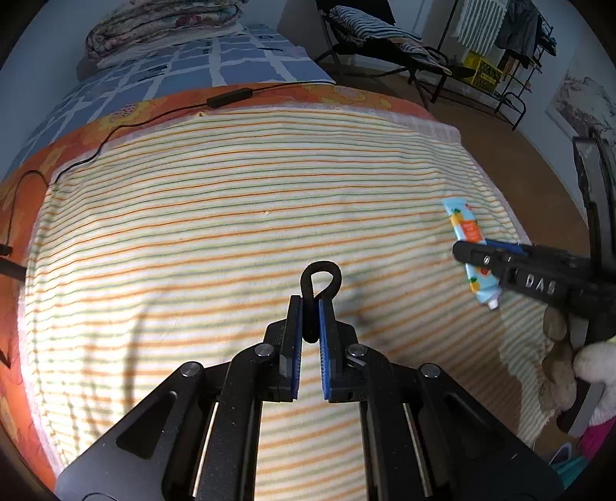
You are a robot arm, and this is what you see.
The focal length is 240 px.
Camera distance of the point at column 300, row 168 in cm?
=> It's about 21 centimetres away.
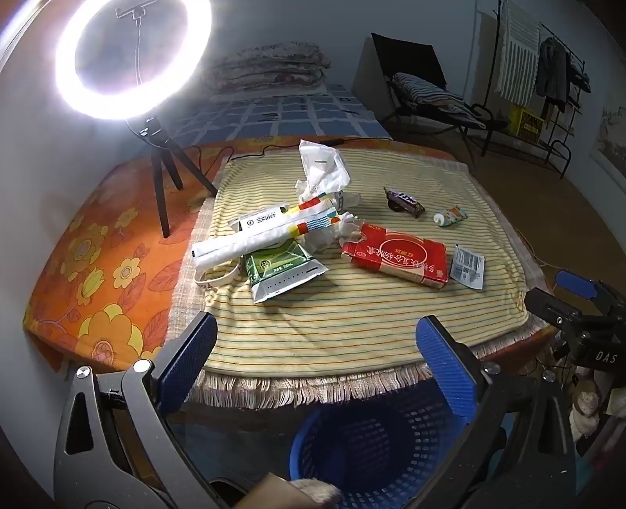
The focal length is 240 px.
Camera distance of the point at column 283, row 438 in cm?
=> It's about 40 centimetres away.
